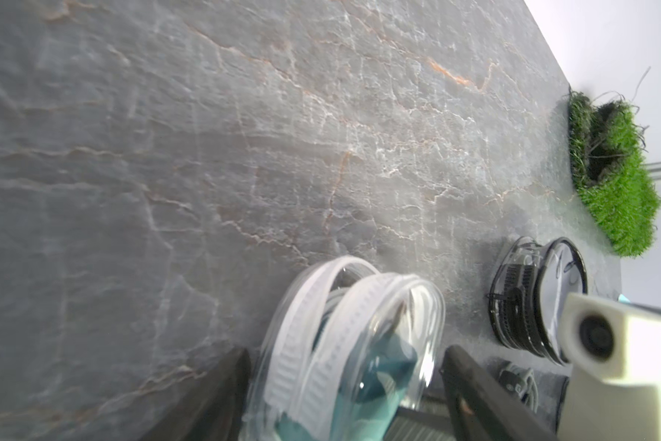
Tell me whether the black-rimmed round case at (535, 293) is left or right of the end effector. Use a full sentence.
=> The black-rimmed round case at (535, 293) is positioned to the gripper's right.
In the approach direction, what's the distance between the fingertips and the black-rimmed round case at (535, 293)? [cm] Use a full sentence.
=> Only counting the approach direction, the black-rimmed round case at (535, 293) is forward of the fingertip plane by 7.8 centimeters.
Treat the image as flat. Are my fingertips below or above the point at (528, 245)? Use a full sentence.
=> In the image, the fingertips are below the point at (528, 245).
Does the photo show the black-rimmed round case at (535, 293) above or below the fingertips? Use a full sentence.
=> In the photo, the black-rimmed round case at (535, 293) is above the fingertips.
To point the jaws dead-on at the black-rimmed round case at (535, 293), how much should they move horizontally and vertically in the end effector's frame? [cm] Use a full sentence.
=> The in-plane displacement from the gripper axis to the black-rimmed round case at (535, 293) amounts to 14.2 centimeters right and 3.9 centimeters down.
